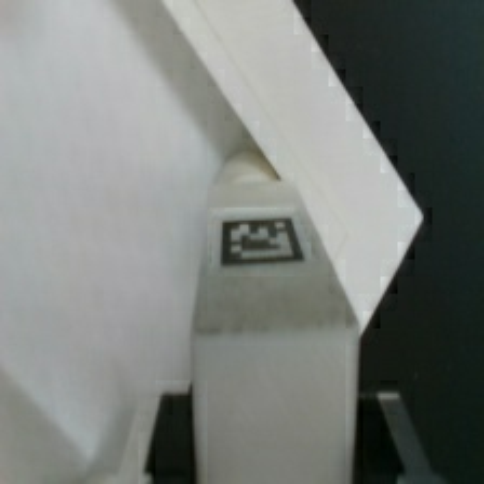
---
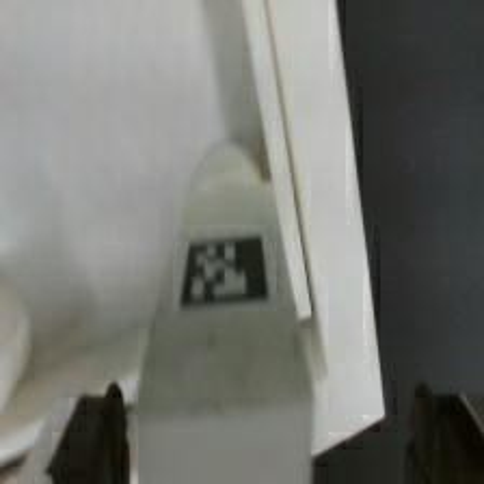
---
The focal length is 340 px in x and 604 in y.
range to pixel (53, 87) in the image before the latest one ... 14.1 cm
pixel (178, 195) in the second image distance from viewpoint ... 14.5 cm
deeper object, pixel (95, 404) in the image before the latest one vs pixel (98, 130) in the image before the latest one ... pixel (95, 404) in the image before the latest one
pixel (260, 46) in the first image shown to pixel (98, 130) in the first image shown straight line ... 7.4 cm
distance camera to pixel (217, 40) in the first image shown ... 11.3 cm
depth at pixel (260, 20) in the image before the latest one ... 11.3 cm
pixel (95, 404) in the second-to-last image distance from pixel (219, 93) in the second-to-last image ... 10.4 cm
